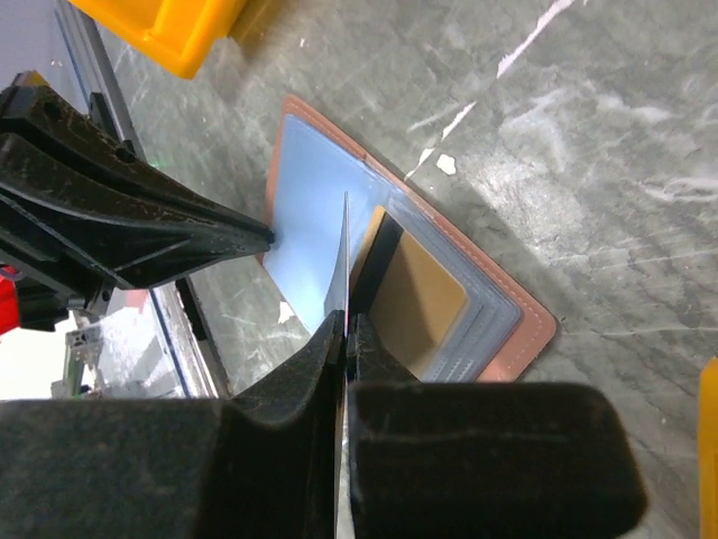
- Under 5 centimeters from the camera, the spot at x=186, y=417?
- Yes.
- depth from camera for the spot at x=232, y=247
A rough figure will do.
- 24 centimeters from the camera.
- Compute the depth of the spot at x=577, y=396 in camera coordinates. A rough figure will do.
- The camera is 3 centimeters from the spot at x=577, y=396.
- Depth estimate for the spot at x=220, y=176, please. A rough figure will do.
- 30 centimeters from the camera.
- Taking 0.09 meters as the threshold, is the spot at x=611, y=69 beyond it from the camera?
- Yes.
